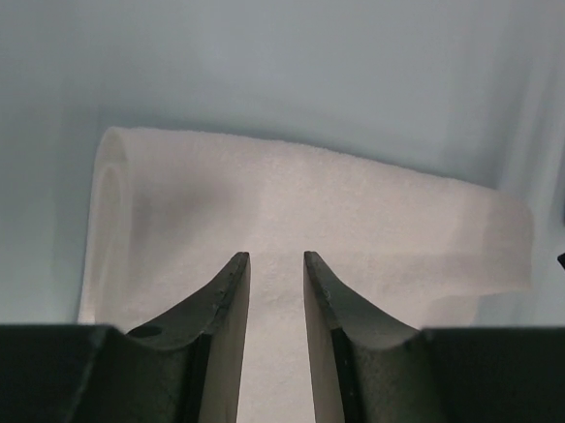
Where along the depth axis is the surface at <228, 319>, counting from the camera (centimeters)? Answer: 8.6 centimeters
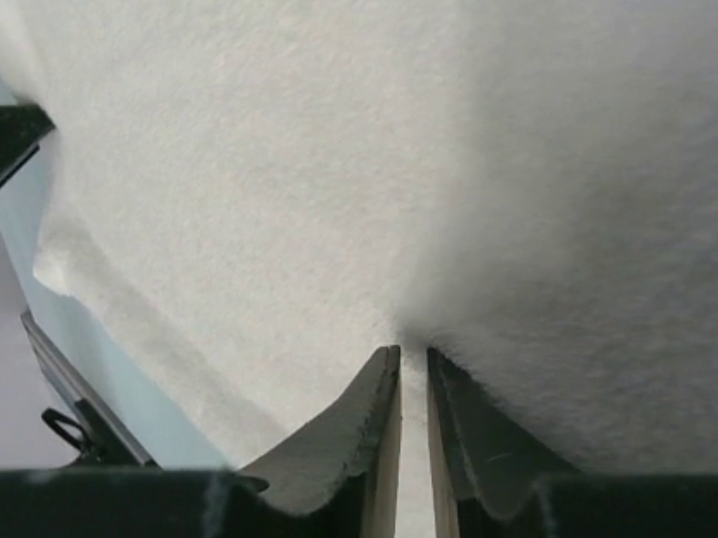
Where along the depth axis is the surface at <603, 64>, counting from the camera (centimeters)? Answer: 12.5 centimeters
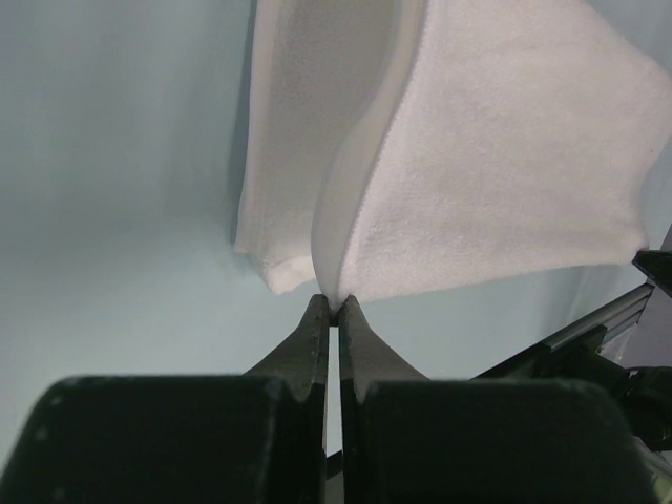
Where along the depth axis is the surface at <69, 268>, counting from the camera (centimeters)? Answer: 13.8 centimeters
